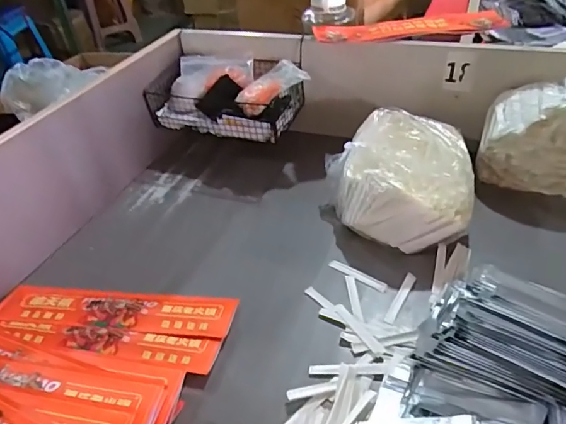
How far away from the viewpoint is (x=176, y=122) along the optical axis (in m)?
0.903

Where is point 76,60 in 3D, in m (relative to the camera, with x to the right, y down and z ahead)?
(-0.480, -0.353, 1.091)

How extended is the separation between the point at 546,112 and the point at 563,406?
45.0 cm

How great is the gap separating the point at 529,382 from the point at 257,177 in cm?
55.9

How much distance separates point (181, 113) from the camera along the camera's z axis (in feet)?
2.934

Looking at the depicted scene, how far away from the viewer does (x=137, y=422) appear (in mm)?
446

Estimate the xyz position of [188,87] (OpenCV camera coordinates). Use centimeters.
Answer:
(-18.0, -23.8, 89.6)

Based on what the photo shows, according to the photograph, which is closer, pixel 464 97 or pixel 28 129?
pixel 28 129

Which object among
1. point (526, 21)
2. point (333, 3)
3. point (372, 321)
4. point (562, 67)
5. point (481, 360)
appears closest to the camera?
point (481, 360)

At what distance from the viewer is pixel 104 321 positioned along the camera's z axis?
62.4cm

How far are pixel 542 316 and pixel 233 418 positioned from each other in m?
0.372

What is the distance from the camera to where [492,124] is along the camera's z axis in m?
0.764

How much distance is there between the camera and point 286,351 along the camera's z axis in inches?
22.71

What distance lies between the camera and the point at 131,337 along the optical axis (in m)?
0.598

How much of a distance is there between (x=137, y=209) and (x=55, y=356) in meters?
0.340

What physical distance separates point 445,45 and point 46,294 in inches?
29.28

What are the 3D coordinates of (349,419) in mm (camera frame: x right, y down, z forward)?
(70, 219, 495)

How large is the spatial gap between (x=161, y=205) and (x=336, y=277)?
0.355 meters

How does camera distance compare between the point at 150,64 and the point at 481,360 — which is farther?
the point at 150,64

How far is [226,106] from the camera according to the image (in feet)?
2.759

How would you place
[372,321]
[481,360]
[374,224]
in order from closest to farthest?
[481,360]
[372,321]
[374,224]

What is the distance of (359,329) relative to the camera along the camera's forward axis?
590 mm

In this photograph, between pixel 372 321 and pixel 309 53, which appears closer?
pixel 372 321
